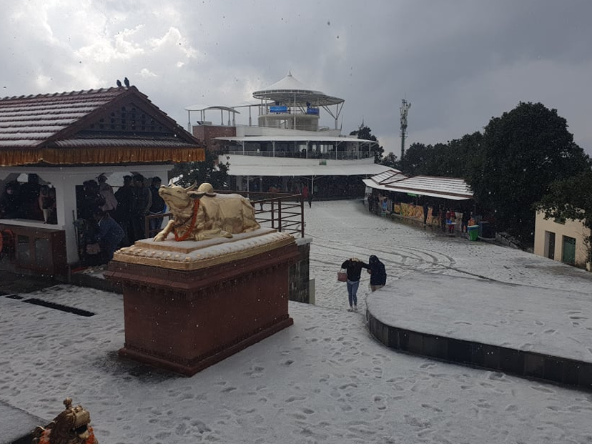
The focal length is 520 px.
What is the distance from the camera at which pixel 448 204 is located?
1122 inches

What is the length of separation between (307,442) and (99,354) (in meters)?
3.44

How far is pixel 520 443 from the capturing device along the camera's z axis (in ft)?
16.1

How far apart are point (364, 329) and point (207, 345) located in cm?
262

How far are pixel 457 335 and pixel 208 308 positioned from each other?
10.8 ft

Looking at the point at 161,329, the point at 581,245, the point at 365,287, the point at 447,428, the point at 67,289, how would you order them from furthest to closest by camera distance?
1. the point at 581,245
2. the point at 365,287
3. the point at 67,289
4. the point at 161,329
5. the point at 447,428

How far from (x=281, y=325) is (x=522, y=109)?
2223cm

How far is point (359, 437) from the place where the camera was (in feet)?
16.5

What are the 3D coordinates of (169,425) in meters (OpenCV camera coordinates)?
(-1.27, 2.05, 5.27)

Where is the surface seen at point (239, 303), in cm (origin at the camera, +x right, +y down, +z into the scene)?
(-77, 111, 711)

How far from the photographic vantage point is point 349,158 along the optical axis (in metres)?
48.4

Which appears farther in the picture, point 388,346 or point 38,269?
point 38,269

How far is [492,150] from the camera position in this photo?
25829 millimetres

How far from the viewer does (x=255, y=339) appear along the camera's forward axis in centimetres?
739

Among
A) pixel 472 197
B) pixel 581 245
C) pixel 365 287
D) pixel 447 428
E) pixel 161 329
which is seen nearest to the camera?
pixel 447 428

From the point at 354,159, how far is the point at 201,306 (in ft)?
142

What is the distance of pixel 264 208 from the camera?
2771 centimetres

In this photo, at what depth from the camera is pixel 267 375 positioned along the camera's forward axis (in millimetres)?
6402

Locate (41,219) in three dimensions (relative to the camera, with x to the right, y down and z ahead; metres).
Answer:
(-5.37, -0.06, 11.09)

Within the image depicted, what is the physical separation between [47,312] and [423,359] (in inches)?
241

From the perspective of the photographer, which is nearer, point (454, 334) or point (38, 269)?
point (454, 334)

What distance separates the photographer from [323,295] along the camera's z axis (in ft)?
45.9

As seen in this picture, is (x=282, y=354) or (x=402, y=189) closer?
(x=282, y=354)
